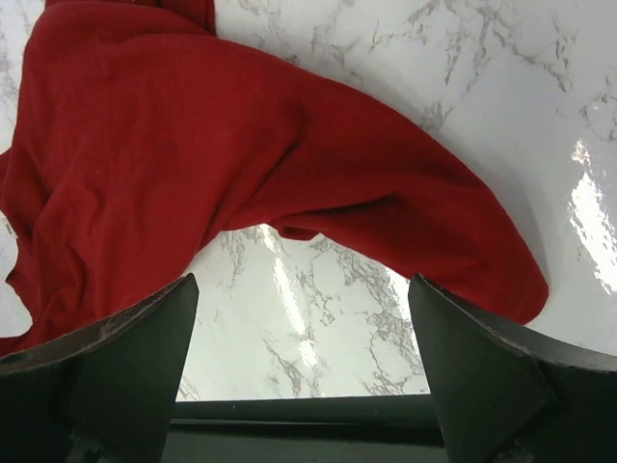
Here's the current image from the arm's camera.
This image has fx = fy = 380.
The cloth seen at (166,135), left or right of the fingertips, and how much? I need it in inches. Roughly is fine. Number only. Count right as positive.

-4

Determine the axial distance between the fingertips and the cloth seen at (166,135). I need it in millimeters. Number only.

151

